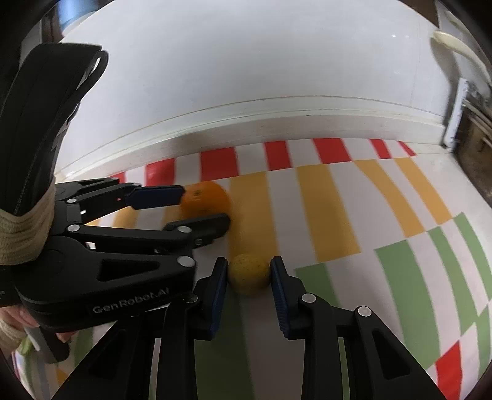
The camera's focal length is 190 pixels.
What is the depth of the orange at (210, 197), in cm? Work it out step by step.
Real span ≈ 3.8 cm
Edges: (180, 201), (228, 196)
Span in the image = √((228 - 180)² + (201 - 196)²) = 48 px
Depth = focal length × real span / span in the image = 190 × 3.8 / 48 = 15.0 cm
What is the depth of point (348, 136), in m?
0.212
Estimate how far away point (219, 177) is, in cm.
20.2
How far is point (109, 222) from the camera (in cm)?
18.1
